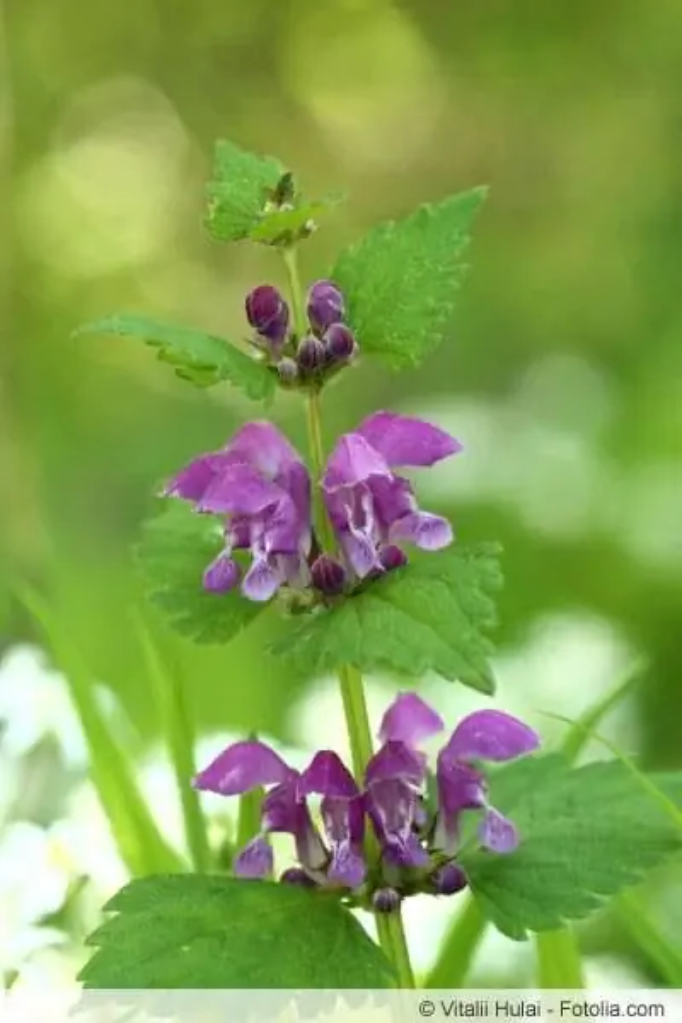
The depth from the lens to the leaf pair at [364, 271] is 282 mm.
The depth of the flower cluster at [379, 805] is 280 mm.
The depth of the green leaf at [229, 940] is 271 mm.
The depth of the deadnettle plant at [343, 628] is 263 mm.
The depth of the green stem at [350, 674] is 286 mm.
